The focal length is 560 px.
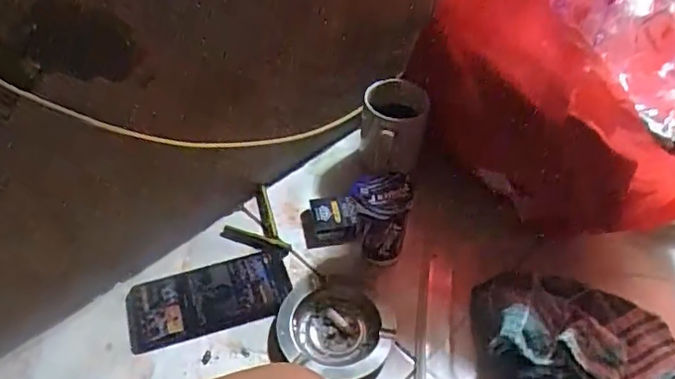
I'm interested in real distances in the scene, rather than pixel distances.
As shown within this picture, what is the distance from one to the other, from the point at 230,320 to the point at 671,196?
44.3 cm

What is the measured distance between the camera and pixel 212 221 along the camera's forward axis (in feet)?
2.170

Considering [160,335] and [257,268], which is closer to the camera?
[160,335]

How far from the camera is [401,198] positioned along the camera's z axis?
572 millimetres

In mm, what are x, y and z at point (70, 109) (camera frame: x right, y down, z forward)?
(-209, -63, 436)

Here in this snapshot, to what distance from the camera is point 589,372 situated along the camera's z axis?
505mm

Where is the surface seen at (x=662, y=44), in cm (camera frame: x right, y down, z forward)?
(33.2, -14.9, 56.8)

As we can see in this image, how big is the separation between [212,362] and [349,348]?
5.37 inches

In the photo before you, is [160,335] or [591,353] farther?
[160,335]

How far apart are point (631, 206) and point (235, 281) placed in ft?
1.352

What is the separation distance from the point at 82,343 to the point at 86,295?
0.166 ft

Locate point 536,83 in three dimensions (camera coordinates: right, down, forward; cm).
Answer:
(22.9, -12.1, 63.9)

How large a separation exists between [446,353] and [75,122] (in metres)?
0.400

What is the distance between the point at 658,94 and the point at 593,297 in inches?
8.56

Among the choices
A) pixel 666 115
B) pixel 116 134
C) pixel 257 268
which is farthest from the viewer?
pixel 257 268

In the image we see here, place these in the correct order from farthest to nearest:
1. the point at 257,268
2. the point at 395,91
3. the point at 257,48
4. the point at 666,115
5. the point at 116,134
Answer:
the point at 395,91 → the point at 257,268 → the point at 666,115 → the point at 116,134 → the point at 257,48

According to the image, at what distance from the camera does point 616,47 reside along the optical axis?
0.564 metres

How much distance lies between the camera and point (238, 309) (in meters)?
0.585

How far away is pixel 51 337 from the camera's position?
0.562m

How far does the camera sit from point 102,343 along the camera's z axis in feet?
1.827

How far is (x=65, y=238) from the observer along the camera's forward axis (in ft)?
1.725

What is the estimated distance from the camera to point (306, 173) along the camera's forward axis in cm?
72.5

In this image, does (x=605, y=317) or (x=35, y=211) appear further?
(x=605, y=317)
